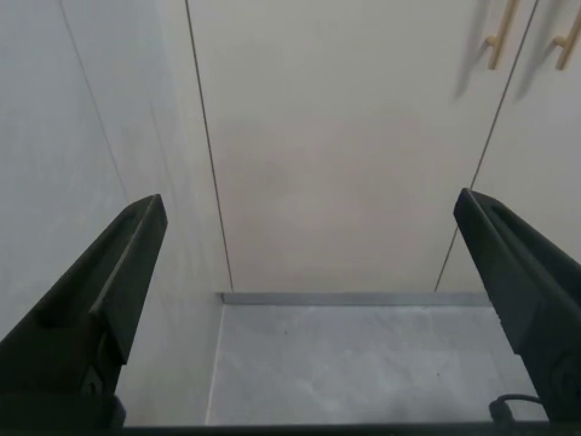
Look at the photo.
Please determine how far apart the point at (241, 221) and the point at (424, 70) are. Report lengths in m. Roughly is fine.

About 0.33 m.

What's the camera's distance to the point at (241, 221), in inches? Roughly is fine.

About 24 in.

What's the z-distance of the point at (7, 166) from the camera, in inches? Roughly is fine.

About 8 in.

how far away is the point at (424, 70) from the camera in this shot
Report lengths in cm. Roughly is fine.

About 49 cm.

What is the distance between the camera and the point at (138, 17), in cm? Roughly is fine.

About 37 cm.

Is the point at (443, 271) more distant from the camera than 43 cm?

Yep.

